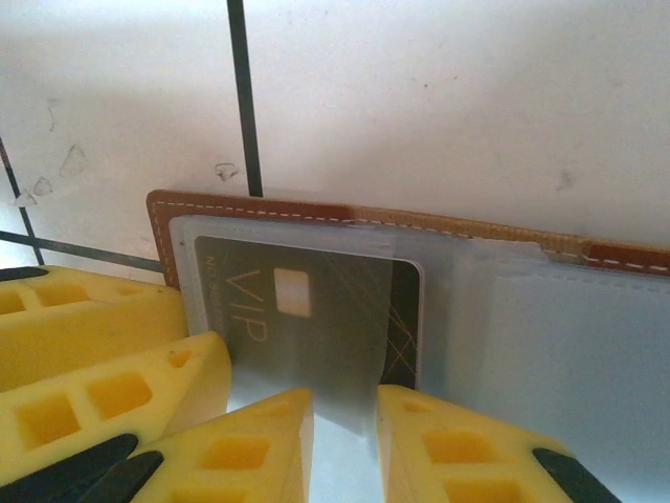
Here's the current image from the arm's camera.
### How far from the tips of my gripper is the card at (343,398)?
5mm.

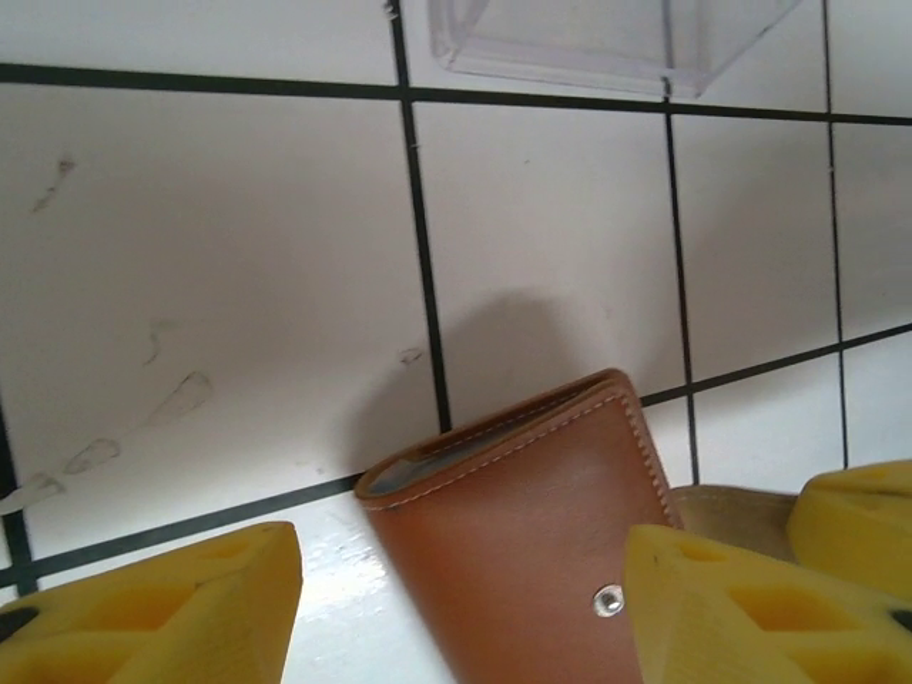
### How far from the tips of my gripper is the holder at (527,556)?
50mm.

